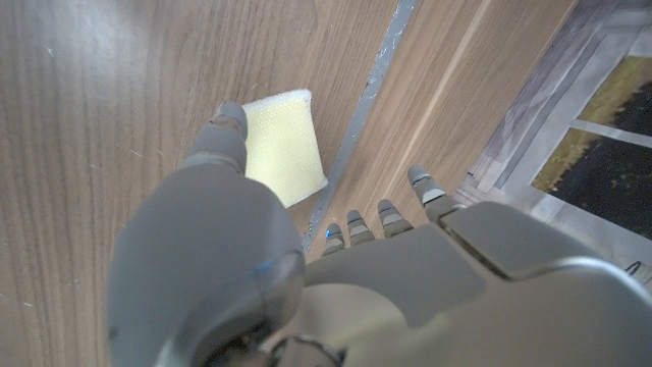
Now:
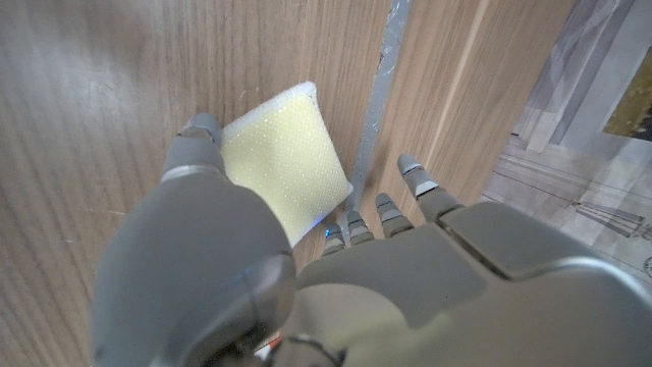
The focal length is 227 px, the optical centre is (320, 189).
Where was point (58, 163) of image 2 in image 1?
[104, 102]
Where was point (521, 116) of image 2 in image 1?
[477, 160]
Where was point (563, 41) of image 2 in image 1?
[516, 108]
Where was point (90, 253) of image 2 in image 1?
[106, 180]
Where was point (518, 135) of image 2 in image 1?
[472, 175]
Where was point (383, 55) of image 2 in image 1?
[368, 84]
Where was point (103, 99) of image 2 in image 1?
[150, 64]
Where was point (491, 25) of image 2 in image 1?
[458, 82]
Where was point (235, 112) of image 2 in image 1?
[246, 98]
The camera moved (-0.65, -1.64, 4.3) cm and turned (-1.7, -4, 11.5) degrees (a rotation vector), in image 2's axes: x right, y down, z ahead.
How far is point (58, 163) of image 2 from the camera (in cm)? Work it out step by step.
Same point in image 1: (104, 102)
Lens distortion: small, but non-square pixels can throw off triangulation
Depth by eye ≈ 11.6 cm
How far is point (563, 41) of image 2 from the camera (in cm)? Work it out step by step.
Same point in image 1: (516, 108)
Lens distortion: small, but non-square pixels can throw off triangulation
Depth by eye ≈ 28.4 cm
